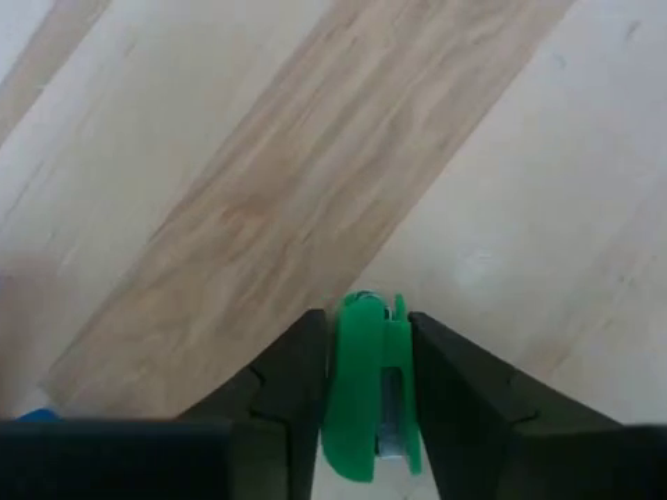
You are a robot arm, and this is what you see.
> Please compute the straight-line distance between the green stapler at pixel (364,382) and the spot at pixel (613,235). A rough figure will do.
distance from the green stapler at pixel (364,382) to the spot at pixel (613,235) is roughly 70 millimetres
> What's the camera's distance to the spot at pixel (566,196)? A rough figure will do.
The spot at pixel (566,196) appears at a camera distance of 110 millimetres.
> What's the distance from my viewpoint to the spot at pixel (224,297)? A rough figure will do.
The distance from the camera to the spot at pixel (224,297) comes out to 110 millimetres.
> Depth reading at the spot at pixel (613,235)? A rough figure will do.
Along the camera's viewing axis, the spot at pixel (613,235) is 110 millimetres out.
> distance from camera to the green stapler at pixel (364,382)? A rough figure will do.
From the viewpoint of this photo, the green stapler at pixel (364,382) is 95 millimetres away.
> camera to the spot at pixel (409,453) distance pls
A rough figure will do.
Seen from the camera, the spot at pixel (409,453) lies at a depth of 101 millimetres.
